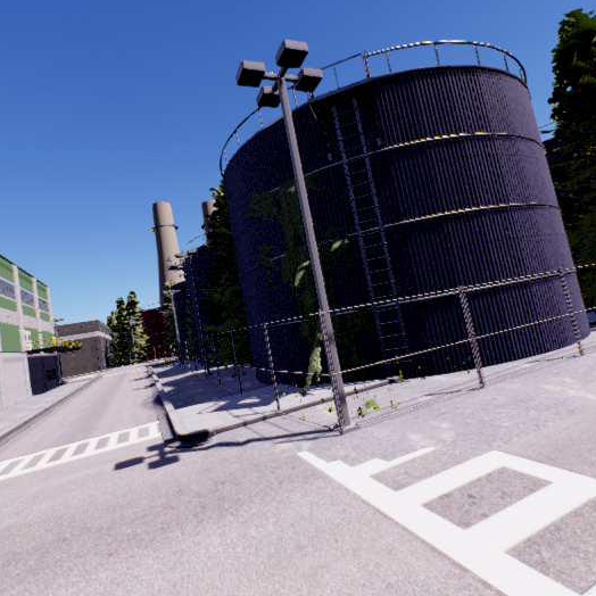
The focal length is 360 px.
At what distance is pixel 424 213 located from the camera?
1444 cm

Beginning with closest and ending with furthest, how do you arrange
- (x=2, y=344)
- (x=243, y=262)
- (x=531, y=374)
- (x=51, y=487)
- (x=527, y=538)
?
(x=527, y=538), (x=51, y=487), (x=531, y=374), (x=243, y=262), (x=2, y=344)

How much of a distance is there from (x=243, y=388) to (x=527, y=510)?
15559 millimetres

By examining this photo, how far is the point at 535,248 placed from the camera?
15.2 m

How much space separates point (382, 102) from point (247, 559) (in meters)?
15.7

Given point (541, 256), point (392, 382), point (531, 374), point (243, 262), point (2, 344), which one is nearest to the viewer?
point (531, 374)

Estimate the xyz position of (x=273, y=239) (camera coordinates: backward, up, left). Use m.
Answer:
(-17.17, 2.83, 1.17)

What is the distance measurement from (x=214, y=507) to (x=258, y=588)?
2542 millimetres

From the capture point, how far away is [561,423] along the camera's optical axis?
7.87 m

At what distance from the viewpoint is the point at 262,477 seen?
25.7 ft

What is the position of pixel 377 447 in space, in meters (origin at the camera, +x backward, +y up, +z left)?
(-8.13, -3.25, -1.72)

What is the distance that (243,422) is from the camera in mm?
11739

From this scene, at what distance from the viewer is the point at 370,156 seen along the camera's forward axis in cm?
1481

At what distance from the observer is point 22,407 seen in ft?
103

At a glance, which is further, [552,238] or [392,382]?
[552,238]

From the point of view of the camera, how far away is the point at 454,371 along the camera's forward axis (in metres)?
14.1

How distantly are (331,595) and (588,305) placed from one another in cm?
2827

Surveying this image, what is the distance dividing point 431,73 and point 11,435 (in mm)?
25817

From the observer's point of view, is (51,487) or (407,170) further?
(407,170)

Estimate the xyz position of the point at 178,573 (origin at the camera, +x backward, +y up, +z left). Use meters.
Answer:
(-5.09, -3.77, 1.65)

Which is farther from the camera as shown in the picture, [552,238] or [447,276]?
[552,238]

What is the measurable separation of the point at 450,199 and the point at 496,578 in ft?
43.0

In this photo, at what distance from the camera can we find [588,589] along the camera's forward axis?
3.75 metres
